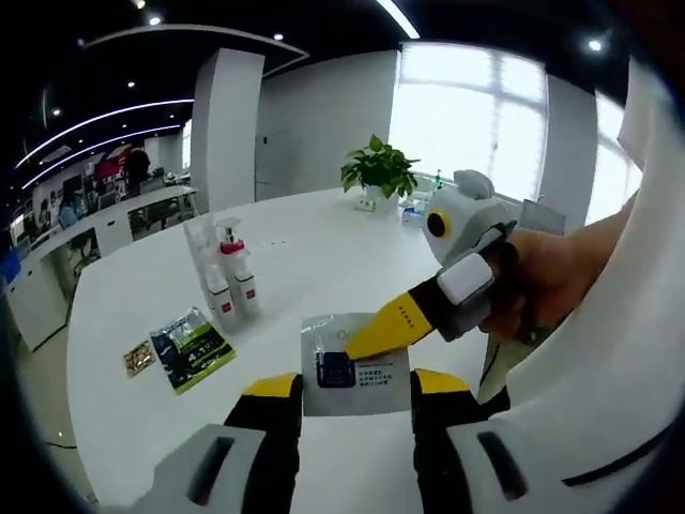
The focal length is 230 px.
**Depth order question: does the white table located at 321,257 come after point 406,335 going away from the camera?**
yes

**Does the silver sachet located at 356,366 sit beyond the 6 centimeters mark from the camera?**
yes

**Estimate depth: the potted plant located at 379,171.**
approximately 98.8 centimeters

**how far apart the white table located at 321,257 and the green flat pack located at 194,347**
approximately 38.8 centimeters

